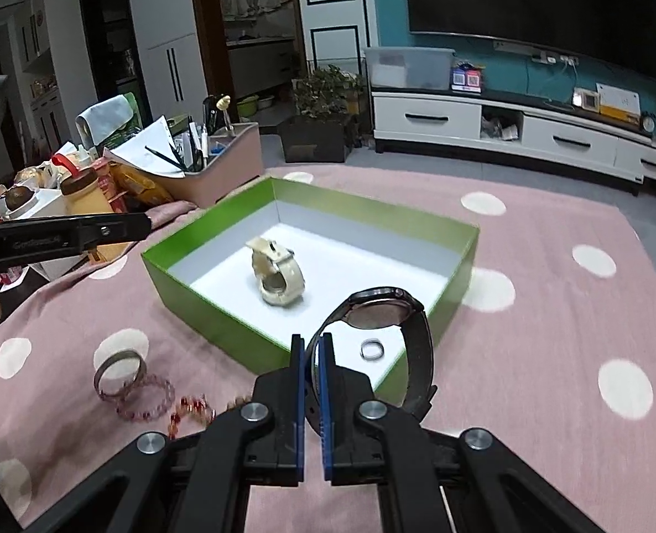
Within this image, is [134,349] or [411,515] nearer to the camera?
[411,515]

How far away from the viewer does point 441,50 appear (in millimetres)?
1404

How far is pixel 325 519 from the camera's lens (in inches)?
7.03

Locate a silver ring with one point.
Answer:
(372, 349)

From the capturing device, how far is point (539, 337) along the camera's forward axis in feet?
0.907

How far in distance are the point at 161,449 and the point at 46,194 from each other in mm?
584

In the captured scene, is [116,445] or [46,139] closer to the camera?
[116,445]

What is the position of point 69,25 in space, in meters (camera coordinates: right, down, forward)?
(-2.687, -2.531, 2.090)

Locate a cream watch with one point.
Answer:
(272,274)

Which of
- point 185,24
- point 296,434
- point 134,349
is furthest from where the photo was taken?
point 185,24

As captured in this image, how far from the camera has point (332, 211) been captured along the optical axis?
404 millimetres

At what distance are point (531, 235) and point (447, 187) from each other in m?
0.169

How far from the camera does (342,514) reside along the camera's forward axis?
181 millimetres

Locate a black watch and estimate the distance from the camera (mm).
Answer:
(382, 310), 147 mm

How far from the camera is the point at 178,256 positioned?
35.6 centimetres

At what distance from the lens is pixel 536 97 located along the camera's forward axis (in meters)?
1.564

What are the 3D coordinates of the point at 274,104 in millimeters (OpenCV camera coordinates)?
(-583, -1797, 3464)

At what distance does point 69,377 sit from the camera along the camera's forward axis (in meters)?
0.273

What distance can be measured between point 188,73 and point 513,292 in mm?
2917

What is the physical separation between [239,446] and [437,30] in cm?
213.3
